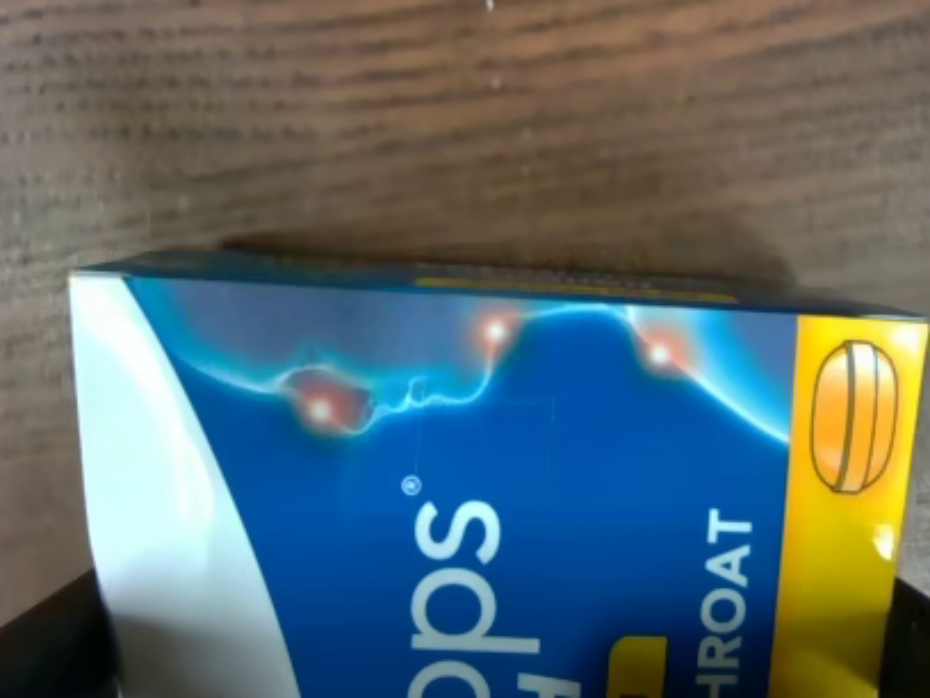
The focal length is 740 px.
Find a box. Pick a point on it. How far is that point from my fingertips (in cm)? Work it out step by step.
Where the fingertips would meet: pixel (506, 566), depth ~ 9.5 cm
Box: pixel (477, 487), depth ~ 6.5 cm
Forward = object depth - fingertip depth = 6.5 - 9.5 = -3.0 cm
Right of the fingertips ~ -0.3 cm
Down from the fingertips ~ -1.8 cm
Straight-line distance = sqrt(forward**2 + right**2 + down**2) = sqrt((-3.0)**2 + (-0.3)**2 + (-1.8)**2) = 3.5 cm
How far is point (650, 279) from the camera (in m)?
0.093
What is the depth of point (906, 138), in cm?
9.3
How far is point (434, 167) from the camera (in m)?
0.095
